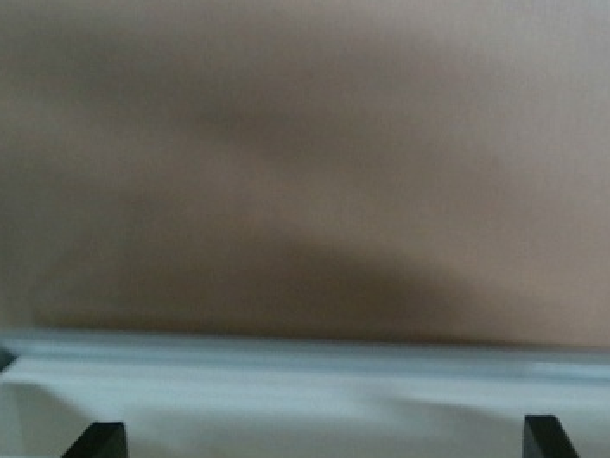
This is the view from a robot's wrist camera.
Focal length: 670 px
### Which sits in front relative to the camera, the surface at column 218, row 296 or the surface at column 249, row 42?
The surface at column 249, row 42.

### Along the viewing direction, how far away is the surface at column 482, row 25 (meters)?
0.193 m.

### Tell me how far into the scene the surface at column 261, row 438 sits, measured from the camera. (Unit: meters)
0.234 m.

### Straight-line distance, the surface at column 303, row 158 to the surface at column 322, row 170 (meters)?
0.007 m.

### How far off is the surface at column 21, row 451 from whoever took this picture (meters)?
0.243 m.

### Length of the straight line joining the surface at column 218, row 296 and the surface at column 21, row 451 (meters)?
0.083 m.

